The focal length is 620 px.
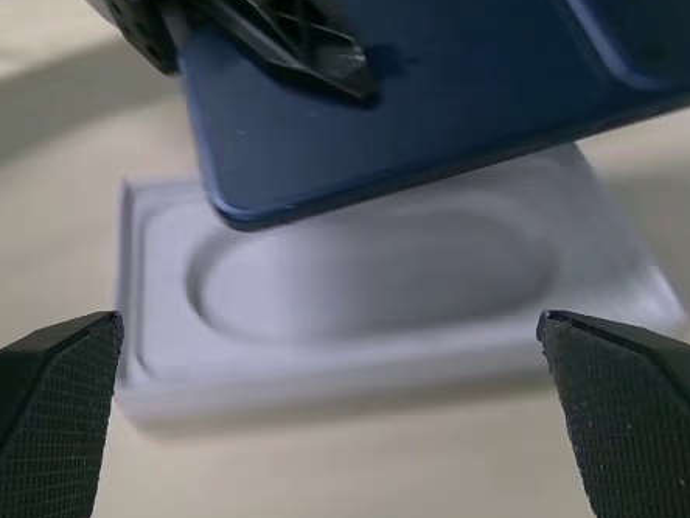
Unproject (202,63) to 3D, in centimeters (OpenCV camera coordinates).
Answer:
(-3.9, -5.4, 16.8)

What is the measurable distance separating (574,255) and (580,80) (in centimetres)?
6.9

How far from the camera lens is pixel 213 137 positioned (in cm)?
15.7

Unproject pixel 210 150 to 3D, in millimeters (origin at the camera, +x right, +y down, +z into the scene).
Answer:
(-35, -28, 156)

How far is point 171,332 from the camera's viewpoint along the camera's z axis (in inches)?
7.87

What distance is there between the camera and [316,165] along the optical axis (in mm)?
153

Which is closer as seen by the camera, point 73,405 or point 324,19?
point 73,405

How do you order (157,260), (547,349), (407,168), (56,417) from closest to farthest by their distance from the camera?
(56,417) → (547,349) → (407,168) → (157,260)

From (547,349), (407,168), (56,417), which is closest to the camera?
(56,417)

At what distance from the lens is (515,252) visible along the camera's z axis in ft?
0.710

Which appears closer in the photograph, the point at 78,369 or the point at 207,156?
the point at 78,369

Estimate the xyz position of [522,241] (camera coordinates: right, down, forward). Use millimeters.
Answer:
(61, -6, 219)

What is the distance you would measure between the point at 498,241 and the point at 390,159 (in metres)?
0.081

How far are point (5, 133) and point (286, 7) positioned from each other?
20.2 centimetres

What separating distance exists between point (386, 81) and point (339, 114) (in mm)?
16

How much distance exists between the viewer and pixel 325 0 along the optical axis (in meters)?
0.171

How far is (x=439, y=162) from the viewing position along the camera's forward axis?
0.154 m

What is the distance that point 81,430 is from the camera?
0.076 metres

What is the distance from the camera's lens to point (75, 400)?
7.5 cm

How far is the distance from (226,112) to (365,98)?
3.6 cm

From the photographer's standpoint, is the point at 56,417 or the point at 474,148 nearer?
the point at 56,417

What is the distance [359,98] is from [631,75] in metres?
0.068

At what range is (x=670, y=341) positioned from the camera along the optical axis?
8.3 cm
